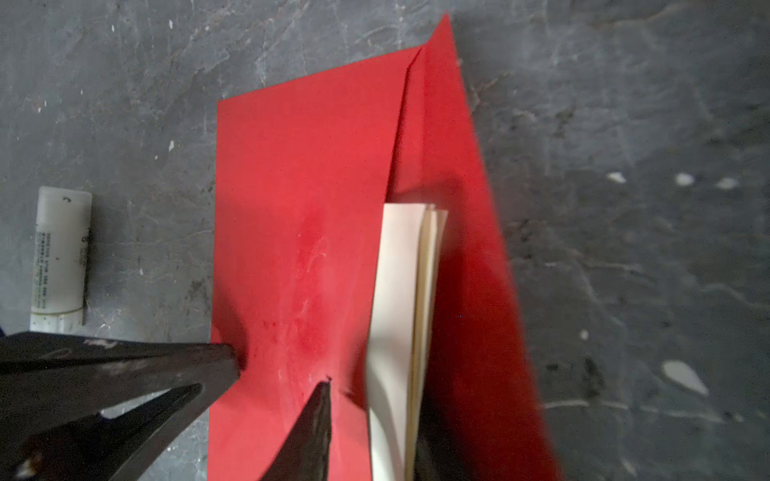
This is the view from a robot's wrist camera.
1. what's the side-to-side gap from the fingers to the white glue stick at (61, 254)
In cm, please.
left by 21.1
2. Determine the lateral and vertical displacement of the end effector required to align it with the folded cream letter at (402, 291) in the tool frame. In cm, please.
right by 1.2, up by 3.6
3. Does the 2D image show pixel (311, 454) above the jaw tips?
no
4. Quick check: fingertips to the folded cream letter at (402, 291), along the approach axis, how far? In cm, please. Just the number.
0.8
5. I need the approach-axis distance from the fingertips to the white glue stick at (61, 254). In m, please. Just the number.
0.104
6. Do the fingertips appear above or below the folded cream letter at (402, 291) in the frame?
below
